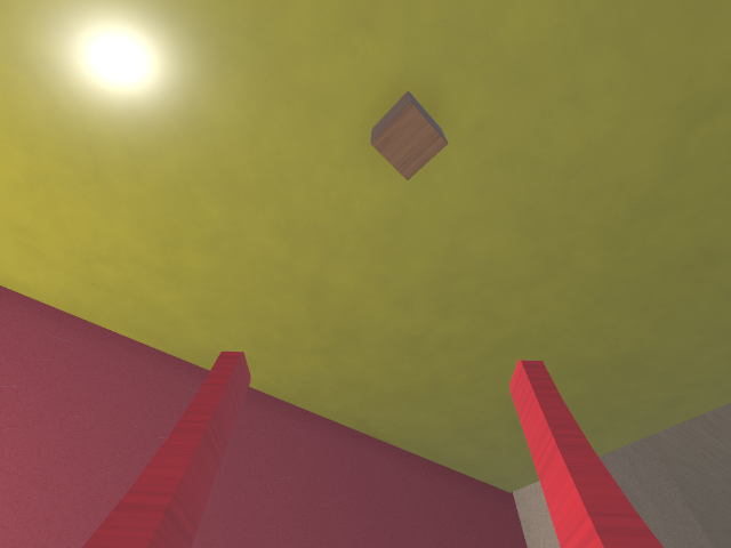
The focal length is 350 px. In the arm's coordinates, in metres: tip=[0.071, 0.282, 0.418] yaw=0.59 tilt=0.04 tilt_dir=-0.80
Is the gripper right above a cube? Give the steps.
Cube: pixel (408, 136)
Where the gripper would land: (381, 116)
Error right in the image ≈ 0.028 m
Error up in the image ≈ -0.005 m
Image right, in the arm's axes = (cos(yaw), sin(yaw)) = (cos(0.59), sin(0.59)) = (0.831, 0.556)
Image up, in the arm's axes = (-sin(yaw), cos(yaw)) = (-0.556, 0.831)
Move = error right · image right + error up · image up = 0.028 · (0.831, 0.556) + (-0.005) · (-0.556, 0.831) = (0.026, 0.011) m
Goal = tip + move = (0.071, 0.282) + (0.026, 0.011) = (0.097, 0.293) m
Length of the move = √(0.026² + 0.011²) = 0.028 m
Lined up (within 0.02 m)? 0.028 ≥ 0.02, so no
